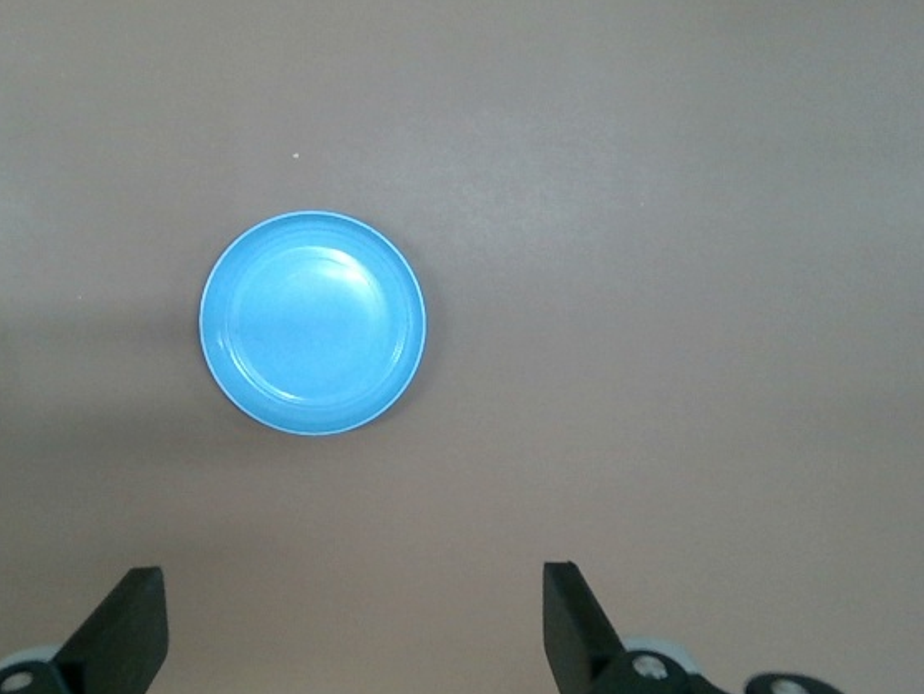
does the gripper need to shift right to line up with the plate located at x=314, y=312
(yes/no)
no
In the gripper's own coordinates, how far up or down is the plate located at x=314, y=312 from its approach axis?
Move 37 millimetres up.
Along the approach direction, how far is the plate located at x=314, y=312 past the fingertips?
It's 413 millimetres.
